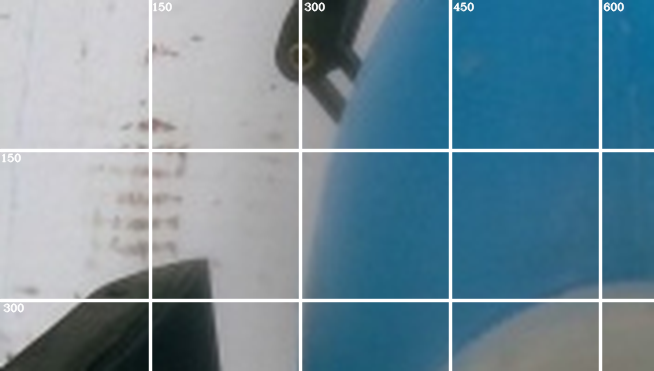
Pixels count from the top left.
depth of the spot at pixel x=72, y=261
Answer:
0.395 meters
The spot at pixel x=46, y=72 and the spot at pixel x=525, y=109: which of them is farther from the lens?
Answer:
the spot at pixel x=46, y=72
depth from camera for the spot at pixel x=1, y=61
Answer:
0.406 meters
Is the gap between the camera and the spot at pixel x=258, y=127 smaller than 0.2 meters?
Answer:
no
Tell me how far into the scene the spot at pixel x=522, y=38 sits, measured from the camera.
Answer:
0.076 meters
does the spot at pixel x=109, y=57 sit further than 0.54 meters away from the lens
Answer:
no
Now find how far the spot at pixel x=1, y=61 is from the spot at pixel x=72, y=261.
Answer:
0.097 meters
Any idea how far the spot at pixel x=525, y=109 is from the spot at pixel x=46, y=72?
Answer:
0.365 meters
